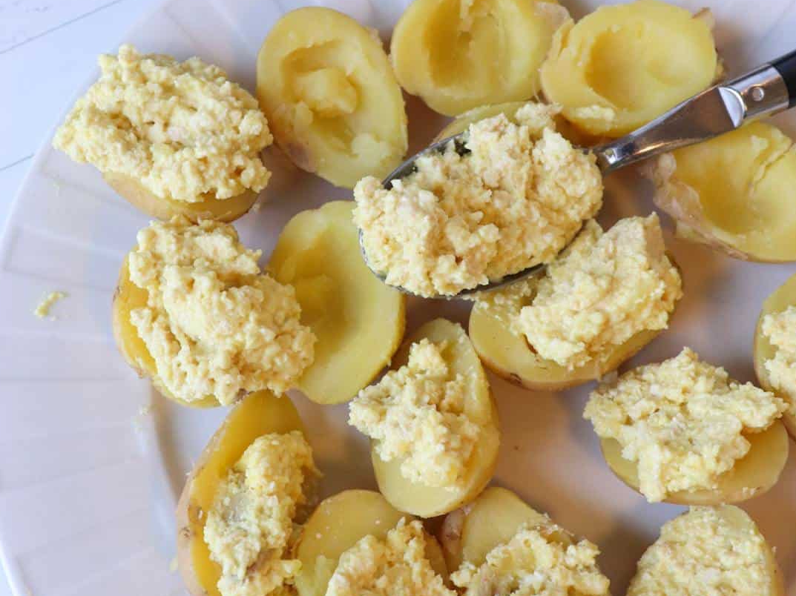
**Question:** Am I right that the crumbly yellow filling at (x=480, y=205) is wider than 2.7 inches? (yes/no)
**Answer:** No.

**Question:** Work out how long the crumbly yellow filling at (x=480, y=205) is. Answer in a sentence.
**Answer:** I'd guess 2.5 inches.

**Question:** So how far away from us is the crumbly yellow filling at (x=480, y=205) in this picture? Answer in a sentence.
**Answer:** It's about 13.1 inches away.

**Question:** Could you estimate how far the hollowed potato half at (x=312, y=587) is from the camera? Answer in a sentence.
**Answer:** Its depth is about 13.1 inches.

